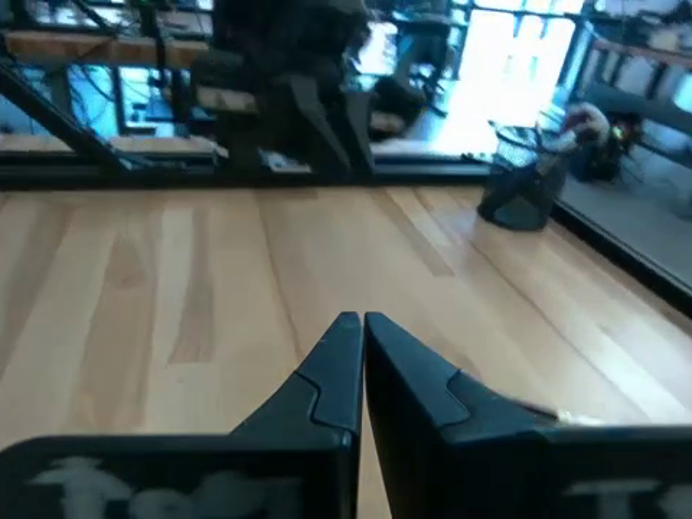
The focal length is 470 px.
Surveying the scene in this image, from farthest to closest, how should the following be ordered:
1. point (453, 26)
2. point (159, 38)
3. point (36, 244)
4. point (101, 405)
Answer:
1. point (453, 26)
2. point (159, 38)
3. point (36, 244)
4. point (101, 405)

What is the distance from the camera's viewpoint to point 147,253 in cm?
40.8

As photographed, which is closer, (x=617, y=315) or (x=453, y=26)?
(x=617, y=315)

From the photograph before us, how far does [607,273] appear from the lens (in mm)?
474

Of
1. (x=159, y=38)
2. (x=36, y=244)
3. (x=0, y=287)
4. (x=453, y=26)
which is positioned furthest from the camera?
(x=453, y=26)

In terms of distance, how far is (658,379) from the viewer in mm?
350

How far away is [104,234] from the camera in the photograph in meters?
0.43

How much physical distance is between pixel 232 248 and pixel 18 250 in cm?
18.2

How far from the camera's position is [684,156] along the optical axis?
297.0 cm

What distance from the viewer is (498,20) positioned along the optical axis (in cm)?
416.5

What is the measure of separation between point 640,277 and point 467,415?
483 millimetres

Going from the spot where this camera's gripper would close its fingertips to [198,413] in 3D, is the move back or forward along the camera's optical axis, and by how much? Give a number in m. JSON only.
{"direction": "forward", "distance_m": 0.163}

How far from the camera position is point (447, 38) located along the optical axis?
4.12 m

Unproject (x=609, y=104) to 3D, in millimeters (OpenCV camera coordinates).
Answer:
(1700, -1003, 3082)

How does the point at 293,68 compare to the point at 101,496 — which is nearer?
the point at 101,496

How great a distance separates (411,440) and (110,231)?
1.413ft

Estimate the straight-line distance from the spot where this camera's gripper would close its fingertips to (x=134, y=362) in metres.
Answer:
0.24

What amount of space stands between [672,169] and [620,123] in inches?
19.33

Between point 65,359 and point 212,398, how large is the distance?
4.00 inches

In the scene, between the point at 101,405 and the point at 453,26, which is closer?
the point at 101,405

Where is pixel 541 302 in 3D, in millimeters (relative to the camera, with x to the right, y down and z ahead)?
(170, 37, 418)

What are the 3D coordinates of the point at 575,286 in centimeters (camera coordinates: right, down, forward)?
(21.4, 2.5, 44.6)

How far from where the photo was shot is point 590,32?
3.48 m

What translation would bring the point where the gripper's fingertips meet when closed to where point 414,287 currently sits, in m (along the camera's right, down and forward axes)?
(0.053, 0.007, 0.304)

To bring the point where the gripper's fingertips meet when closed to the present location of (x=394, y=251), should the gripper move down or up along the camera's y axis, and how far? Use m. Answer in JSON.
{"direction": "up", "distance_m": 0.025}

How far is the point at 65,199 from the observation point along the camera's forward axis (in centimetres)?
47.3

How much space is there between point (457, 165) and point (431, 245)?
0.688 ft
